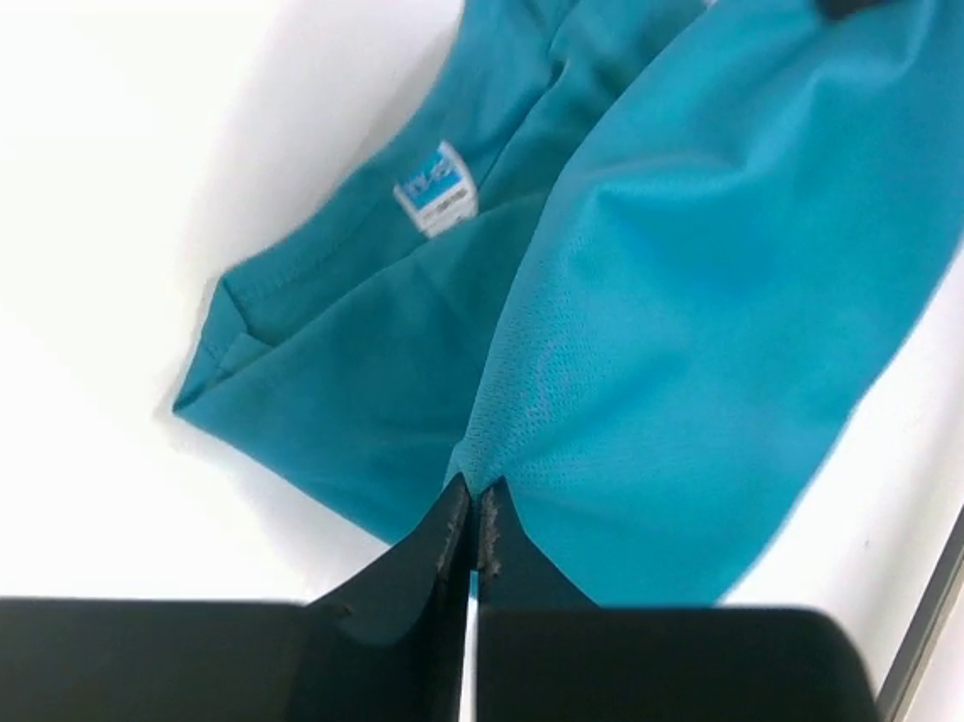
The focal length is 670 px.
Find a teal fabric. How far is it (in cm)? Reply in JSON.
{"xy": [724, 190], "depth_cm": 16.9}
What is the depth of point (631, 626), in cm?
3.3
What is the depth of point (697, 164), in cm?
16.7
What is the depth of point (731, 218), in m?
0.178
